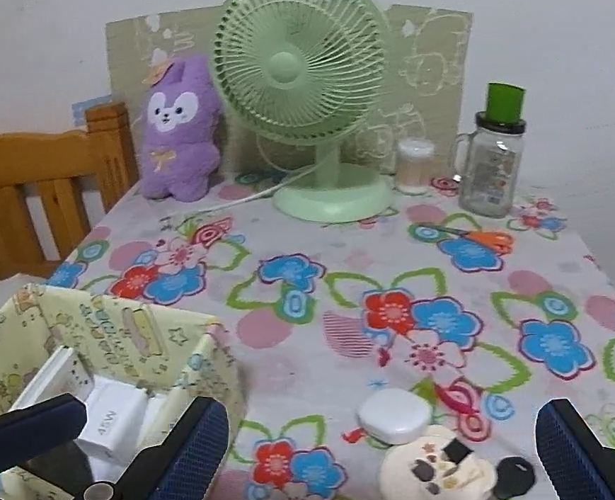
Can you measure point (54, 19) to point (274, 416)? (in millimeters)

768mm.

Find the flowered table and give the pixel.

(562, 297)

